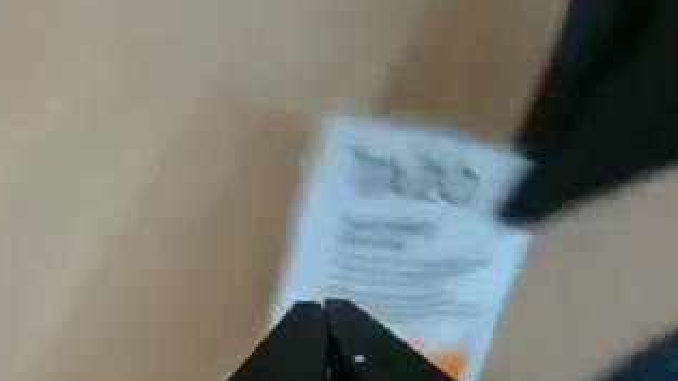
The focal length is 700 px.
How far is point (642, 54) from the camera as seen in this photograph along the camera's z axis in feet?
0.48

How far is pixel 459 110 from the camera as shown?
8.27 inches

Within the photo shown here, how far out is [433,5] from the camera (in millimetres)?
214

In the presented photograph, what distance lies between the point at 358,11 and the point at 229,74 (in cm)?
4.3

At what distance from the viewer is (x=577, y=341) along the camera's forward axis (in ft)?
0.68

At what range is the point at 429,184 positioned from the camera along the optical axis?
0.554ft

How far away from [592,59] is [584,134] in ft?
0.05

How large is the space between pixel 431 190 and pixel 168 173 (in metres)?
0.07

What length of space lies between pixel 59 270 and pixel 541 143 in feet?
0.40

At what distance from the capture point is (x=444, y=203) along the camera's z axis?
172 mm

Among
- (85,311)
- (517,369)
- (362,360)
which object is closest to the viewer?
(362,360)

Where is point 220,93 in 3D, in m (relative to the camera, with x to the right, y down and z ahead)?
(-0.033, -0.027, 0.193)

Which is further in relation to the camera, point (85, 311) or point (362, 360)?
point (85, 311)

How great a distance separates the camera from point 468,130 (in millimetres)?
210

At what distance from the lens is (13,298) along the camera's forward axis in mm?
170

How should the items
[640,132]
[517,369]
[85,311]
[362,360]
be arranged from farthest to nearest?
[517,369] → [85,311] → [640,132] → [362,360]

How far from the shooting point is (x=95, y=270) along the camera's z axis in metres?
0.18

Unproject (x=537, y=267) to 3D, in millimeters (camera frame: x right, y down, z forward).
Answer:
(56, 23, 207)

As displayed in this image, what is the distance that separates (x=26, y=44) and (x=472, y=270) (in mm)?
133

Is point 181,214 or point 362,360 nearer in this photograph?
point 362,360

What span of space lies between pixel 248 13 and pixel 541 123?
8.6 cm

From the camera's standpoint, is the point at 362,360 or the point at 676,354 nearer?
the point at 362,360

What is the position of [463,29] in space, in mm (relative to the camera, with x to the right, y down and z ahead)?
(36, -48, 215)
